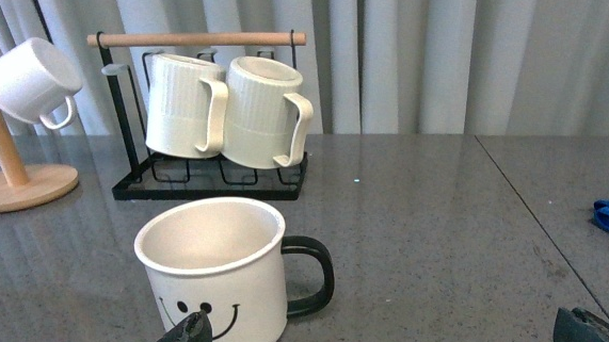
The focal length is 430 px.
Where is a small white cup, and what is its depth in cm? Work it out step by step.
Position in the image: (37, 80)
Edges: (28, 123), (44, 40)
Size in the image = √((44 − 28)² + (123 − 40)²) = 85 px
Physical size ≈ 9.4 cm
Distance = focal length × physical size ÷ size in the image = 430 × 9.4 ÷ 85 = 47.6 cm
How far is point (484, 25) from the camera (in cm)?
66.1
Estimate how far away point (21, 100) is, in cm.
45.7
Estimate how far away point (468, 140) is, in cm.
69.3
